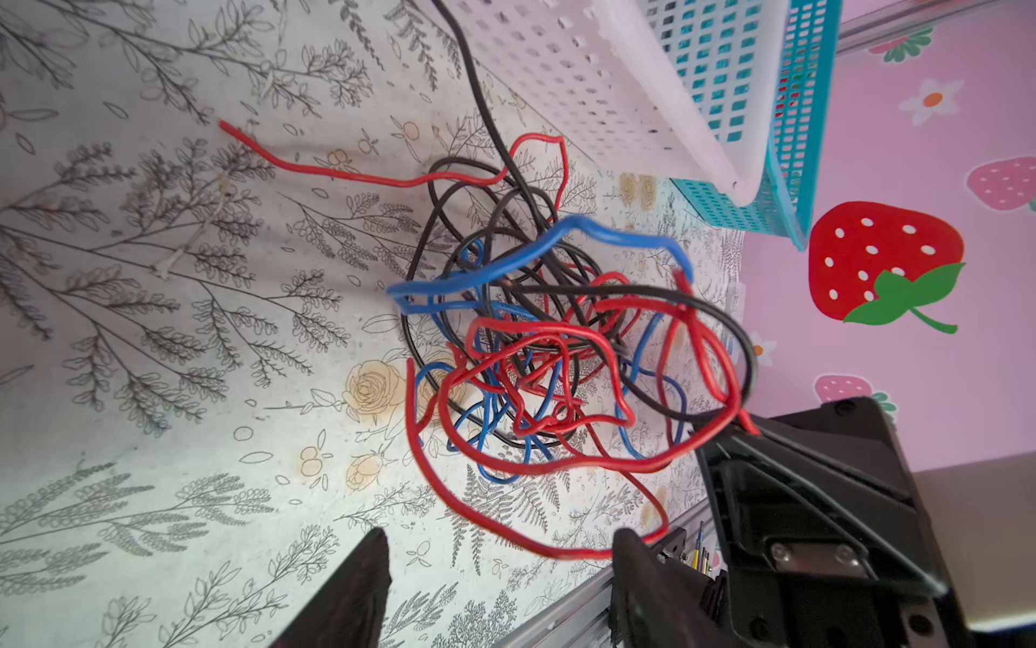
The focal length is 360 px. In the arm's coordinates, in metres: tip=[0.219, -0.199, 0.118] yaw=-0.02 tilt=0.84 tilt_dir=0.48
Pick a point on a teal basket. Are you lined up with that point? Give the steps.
Teal basket: pixel (778, 214)
Going straight down, the gripper lands at: (336, 438)
Offset right in the picture ~ 0.363 m
Offset up in the picture ~ 0.134 m
Picture right, in the arm's axes = (cos(yaw), sin(yaw)) = (cos(-0.02), sin(-0.02)) = (1.000, -0.020)
Picture up, in the arm's axes = (-sin(yaw), cos(yaw)) = (0.020, 1.000)
Move = offset right * picture right + offset up * picture up = 0.363 * (1.000, -0.020) + 0.134 * (0.020, 1.000) = (0.366, 0.127) m
New position = tip + move = (0.219, -0.199) + (0.366, 0.127) = (0.585, -0.072) m
Length of the move = sqrt(0.366**2 + 0.127**2) = 0.387 m
Lined up (within 0.02 m)? 0.387 >= 0.02, so no
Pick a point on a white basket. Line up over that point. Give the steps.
White basket: pixel (577, 52)
Going straight down, the gripper lands at: (336, 438)
Offset right in the picture ~ 0.079 m
Offset up in the picture ~ 0.160 m
Picture right, in the arm's axes = (cos(yaw), sin(yaw)) = (cos(-0.02), sin(-0.02)) = (1.000, -0.020)
Picture up, in the arm's axes = (-sin(yaw), cos(yaw)) = (0.020, 1.000)
Move = offset right * picture right + offset up * picture up = 0.079 * (1.000, -0.020) + 0.160 * (0.020, 1.000) = (0.082, 0.158) m
New position = tip + move = (0.219, -0.199) + (0.082, 0.158) = (0.301, -0.041) m
Length of the move = sqrt(0.082**2 + 0.158**2) = 0.178 m
Lined up already (within 0.02 m)? 0.178 >= 0.02, so no
